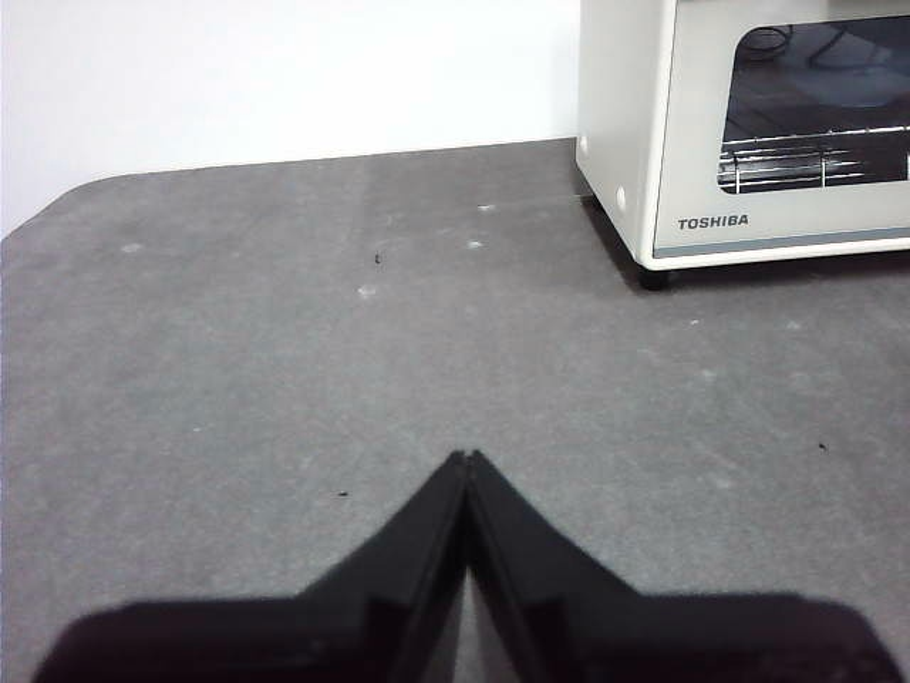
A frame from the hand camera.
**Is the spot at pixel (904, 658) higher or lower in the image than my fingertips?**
Lower.

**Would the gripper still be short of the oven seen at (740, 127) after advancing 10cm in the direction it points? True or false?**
True.

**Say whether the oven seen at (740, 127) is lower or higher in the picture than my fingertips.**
Higher.

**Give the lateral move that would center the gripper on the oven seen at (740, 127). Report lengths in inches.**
5.8in right.

